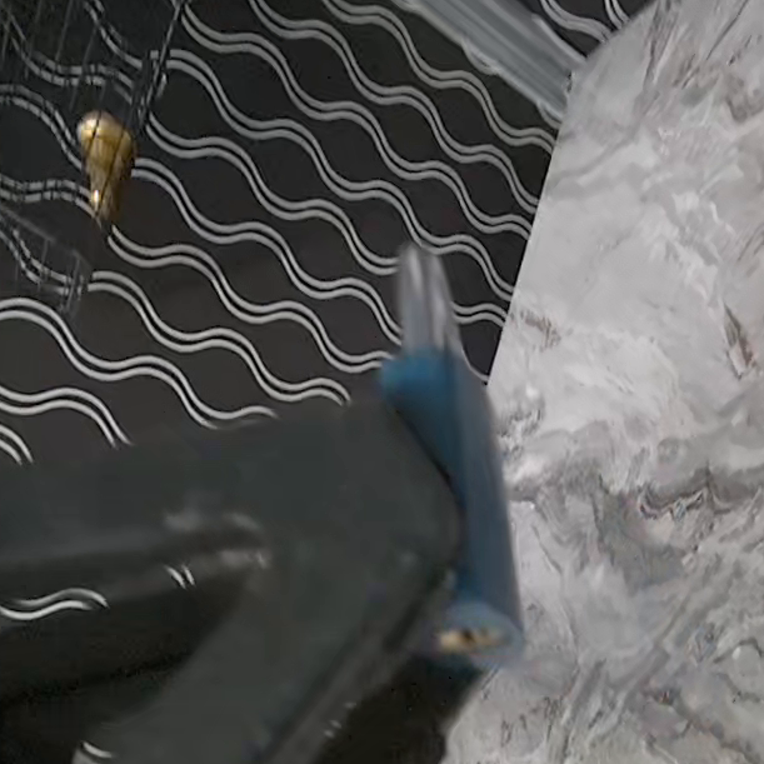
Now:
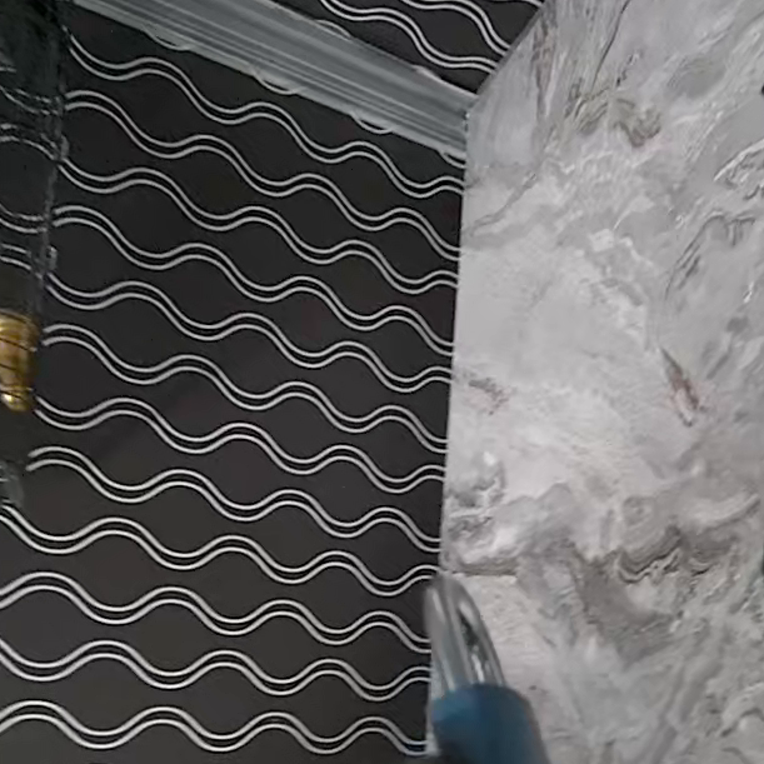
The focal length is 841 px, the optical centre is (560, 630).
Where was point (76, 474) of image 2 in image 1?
[131, 307]
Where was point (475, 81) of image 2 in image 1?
[587, 47]
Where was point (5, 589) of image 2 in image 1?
[38, 397]
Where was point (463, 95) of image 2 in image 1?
[572, 56]
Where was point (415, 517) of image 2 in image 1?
hidden
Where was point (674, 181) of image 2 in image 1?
out of view
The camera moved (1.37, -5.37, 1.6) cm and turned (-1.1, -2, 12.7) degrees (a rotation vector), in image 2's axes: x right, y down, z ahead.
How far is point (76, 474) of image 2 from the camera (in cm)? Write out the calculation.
Match in image 1: (131, 307)
Lens distortion: small, but non-square pixels can throw off triangulation
Depth by eye ≈ 58.7 cm
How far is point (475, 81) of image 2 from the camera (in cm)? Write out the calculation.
Match in image 1: (587, 47)
Lens distortion: small, but non-square pixels can throw off triangulation
Depth by eye ≈ 70.8 cm
